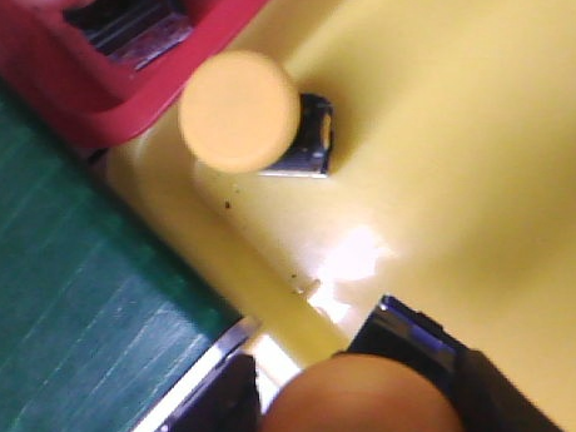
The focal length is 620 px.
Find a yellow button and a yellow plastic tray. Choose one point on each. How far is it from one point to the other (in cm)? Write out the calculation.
Yellow button: at (239, 100), depth: about 19.2 cm
Yellow plastic tray: at (542, 182), depth: about 25.5 cm
Difference across the image: about 11.5 cm
Depth difference = 25.5 - 19.2 = 6.3 cm
Straight-line distance = sqrt(difference across the image^2 + depth difference^2) = sqrt(11.5^2 + 6.3^2) = 13.1 cm
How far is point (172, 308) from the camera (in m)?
0.202
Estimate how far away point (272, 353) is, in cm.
23.6
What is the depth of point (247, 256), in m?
0.262
